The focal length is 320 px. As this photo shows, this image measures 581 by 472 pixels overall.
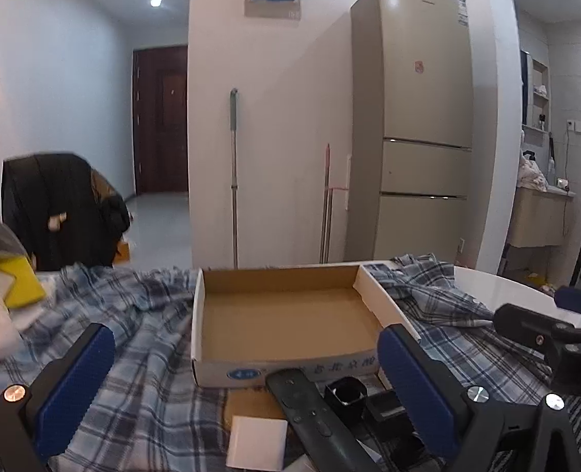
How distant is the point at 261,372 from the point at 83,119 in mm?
3221

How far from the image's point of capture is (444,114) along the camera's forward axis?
1.328m

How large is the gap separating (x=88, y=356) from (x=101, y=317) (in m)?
0.312

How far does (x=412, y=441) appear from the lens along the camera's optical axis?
201mm

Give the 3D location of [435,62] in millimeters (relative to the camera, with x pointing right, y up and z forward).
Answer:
(720, 808, 1237)

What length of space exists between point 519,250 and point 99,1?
4.556 metres

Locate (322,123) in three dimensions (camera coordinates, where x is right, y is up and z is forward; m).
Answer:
(0.197, 0.647, 1.752)

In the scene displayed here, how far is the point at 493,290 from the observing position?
1.685 ft

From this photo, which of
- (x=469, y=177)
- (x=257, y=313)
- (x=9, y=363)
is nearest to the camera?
(x=9, y=363)

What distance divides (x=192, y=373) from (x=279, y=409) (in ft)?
0.312

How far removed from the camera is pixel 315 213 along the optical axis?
190.2 centimetres

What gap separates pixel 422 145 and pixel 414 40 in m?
0.505

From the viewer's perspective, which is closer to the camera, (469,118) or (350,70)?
(469,118)

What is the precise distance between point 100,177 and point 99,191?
6.8cm

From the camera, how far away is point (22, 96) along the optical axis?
4.789ft

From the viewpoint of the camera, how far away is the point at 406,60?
1225mm

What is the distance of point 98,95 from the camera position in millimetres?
2762

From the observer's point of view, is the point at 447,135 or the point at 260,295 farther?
the point at 447,135

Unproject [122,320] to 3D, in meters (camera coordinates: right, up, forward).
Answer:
(-0.204, -0.106, 0.341)

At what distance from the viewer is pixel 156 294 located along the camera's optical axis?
1.407 feet

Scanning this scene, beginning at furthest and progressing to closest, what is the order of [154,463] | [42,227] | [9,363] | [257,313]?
[42,227] > [257,313] > [9,363] > [154,463]

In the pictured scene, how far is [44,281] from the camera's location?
0.385m
